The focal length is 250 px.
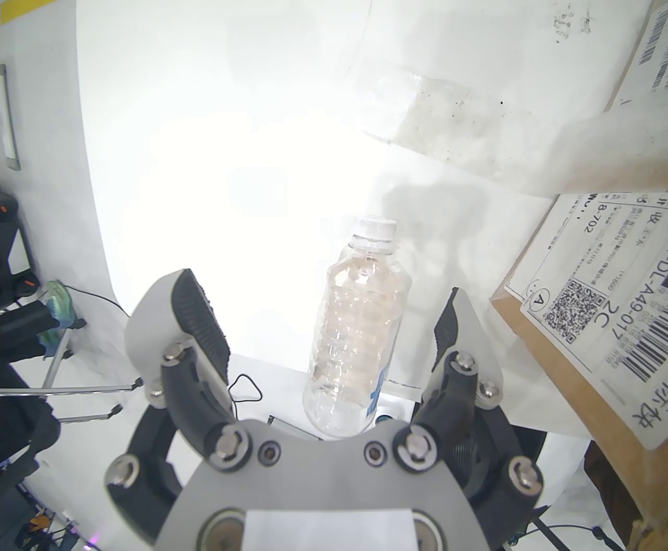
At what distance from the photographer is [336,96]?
0.580 ft

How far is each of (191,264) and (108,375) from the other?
1.75 meters

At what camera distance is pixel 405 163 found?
18.2 centimetres

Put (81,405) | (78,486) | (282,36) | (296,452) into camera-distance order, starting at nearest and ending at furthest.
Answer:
(296,452), (282,36), (81,405), (78,486)

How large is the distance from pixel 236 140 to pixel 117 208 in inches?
6.52

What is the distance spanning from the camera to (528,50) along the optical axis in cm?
14.0

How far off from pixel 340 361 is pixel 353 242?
3.51 inches

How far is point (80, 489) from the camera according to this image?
193.3 centimetres

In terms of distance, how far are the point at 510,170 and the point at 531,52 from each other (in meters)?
0.07

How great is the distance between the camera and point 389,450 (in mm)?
60

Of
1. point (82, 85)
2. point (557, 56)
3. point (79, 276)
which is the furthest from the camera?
point (79, 276)

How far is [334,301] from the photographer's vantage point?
0.612ft

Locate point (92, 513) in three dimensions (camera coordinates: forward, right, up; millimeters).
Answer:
(1983, -2154, -2169)

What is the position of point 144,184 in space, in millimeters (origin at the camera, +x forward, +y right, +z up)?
(240, -181, 93)

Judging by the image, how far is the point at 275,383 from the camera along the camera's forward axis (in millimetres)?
1138

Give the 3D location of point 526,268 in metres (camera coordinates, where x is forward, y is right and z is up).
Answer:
(0.167, 0.139, 0.006)

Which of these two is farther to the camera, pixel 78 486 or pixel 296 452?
pixel 78 486

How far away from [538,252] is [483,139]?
0.279 feet

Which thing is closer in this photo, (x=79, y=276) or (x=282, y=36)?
(x=282, y=36)

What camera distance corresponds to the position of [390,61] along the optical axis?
16.1 centimetres

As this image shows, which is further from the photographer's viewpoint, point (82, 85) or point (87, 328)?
point (87, 328)

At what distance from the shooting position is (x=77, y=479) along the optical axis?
189.9 cm

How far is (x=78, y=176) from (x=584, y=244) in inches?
61.55
